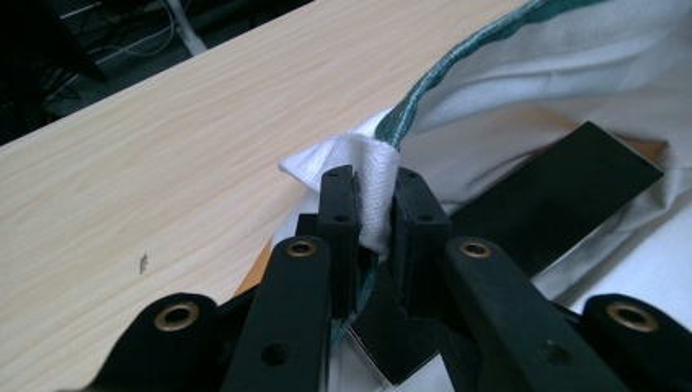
larger camera distance the box at (563, 191) or point (110, 126): point (110, 126)
point (183, 28) distance to camera: 57.2 inches
viewer distance to point (689, 234): 7.7 inches
range point (183, 28) to the box at (563, 191): 64.6 inches
point (242, 61) distance from lens: 15.1 inches
